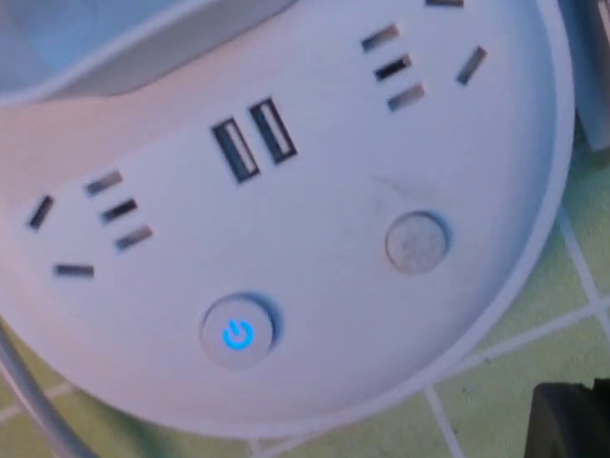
Prompt: What distance is there between the plain round button at 416,240 and the blue-lit power button at 238,333 in m?
Response: around 0.042 meters

Prompt: What distance is there between the spot at 464,377 and the spot at 176,358 in m?
Response: around 0.078 meters

Prompt: What distance is there between the spot at 592,409 and the spot at 214,280 in m?
Response: around 0.081 meters

Prompt: What distance is there between the spot at 23,348 and the spot at 307,450 in m?
Response: around 0.078 meters

Prompt: Say the depth of the plain round button at 416,240. (in m)
Response: around 0.154 meters

